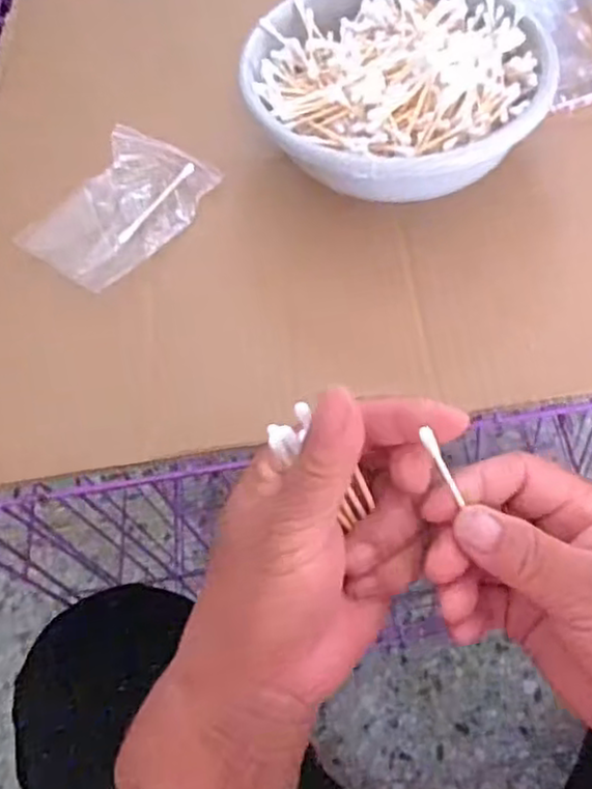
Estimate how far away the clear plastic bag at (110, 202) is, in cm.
45.0
